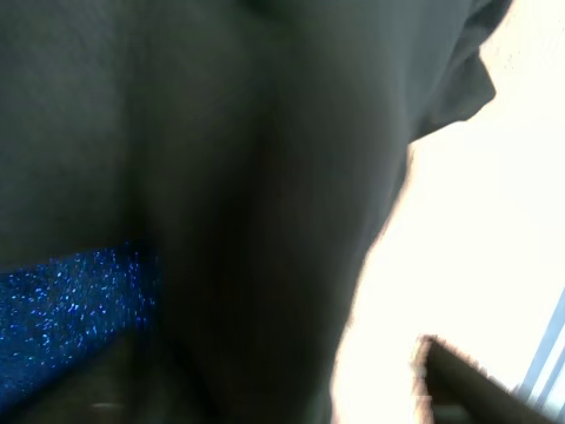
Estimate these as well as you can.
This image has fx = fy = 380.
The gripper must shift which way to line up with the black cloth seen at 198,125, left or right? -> Left
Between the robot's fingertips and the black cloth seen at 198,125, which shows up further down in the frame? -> The robot's fingertips
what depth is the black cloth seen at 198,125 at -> Around 8.6 cm
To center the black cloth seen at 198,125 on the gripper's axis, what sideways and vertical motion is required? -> 1.7 cm left; 5.2 cm up
